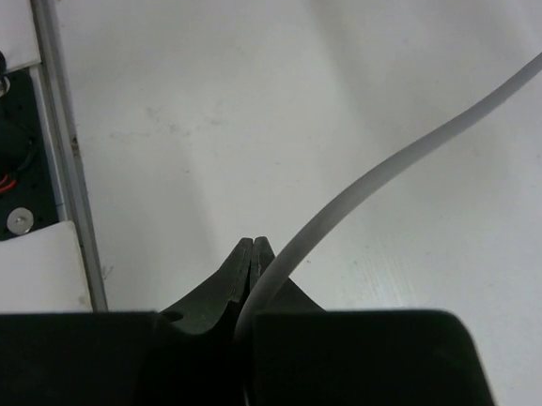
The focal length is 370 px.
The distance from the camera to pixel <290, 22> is 436 mm.
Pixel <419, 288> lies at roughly 375 mm from the camera.
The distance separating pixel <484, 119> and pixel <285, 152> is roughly 219 mm.
